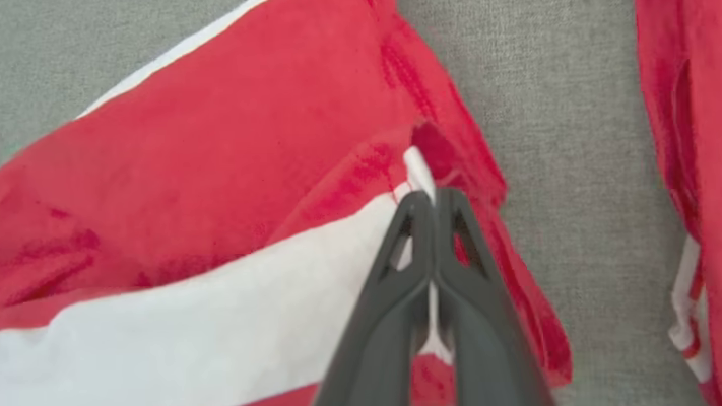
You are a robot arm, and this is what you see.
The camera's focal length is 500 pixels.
From the viewpoint of this shot, is pixel 54,318 under 69 mm away? Reply YES or NO.
NO
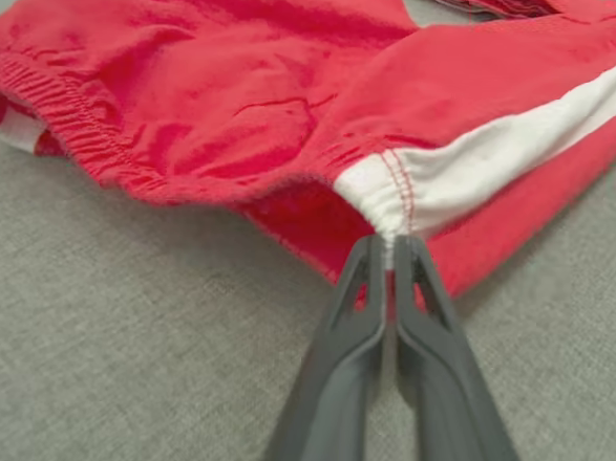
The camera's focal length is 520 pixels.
From the viewpoint of this shot, is pixel 183,273 under 400 mm away? Reply YES or NO.
YES
